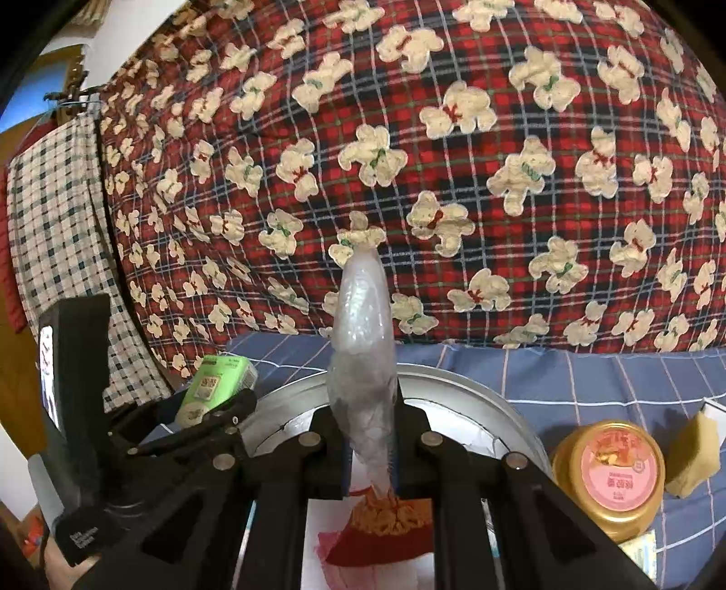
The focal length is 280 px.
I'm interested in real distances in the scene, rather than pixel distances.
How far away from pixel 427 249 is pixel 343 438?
25.7cm

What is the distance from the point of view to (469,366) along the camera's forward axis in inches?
13.10

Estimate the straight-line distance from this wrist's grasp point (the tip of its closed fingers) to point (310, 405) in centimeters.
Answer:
17.4

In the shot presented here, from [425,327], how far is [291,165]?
0.272 meters

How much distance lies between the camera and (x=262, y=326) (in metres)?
0.527

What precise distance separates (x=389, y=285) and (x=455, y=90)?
242 mm

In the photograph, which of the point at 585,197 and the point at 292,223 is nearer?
the point at 585,197

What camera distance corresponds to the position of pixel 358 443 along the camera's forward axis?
0.292ft

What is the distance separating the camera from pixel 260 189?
332 millimetres

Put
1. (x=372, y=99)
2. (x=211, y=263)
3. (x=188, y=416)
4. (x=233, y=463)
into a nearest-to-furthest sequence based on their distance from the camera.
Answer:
(x=233, y=463) → (x=188, y=416) → (x=372, y=99) → (x=211, y=263)

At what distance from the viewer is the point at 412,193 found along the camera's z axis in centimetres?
27.2

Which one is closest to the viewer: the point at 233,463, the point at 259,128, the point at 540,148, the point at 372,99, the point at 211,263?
the point at 233,463

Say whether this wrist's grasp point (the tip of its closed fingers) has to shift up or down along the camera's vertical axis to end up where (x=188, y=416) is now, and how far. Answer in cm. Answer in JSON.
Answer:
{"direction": "down", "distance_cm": 4.0}

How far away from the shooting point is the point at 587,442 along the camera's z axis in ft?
0.477

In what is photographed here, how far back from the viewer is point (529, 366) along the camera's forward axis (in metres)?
0.305

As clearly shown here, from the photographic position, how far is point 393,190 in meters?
0.277

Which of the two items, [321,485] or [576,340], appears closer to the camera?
[321,485]

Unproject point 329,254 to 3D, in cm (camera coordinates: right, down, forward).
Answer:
(-4.7, -7.4, 34.9)

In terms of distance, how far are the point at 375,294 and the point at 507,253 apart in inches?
9.57

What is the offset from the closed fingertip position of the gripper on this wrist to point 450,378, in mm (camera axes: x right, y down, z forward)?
(76, 24, 114)

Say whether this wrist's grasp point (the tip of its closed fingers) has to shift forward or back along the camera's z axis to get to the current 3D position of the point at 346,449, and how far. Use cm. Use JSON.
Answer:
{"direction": "back", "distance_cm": 4.5}

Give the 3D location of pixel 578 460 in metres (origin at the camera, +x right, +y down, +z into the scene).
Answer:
(0.153, 0.107, 0.136)

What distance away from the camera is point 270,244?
0.371 meters

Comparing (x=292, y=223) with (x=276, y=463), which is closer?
(x=276, y=463)

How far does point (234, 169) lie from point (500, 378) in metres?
0.452

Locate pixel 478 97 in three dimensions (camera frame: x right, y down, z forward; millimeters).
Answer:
(109, -210, 195)

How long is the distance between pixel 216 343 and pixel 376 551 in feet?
2.041
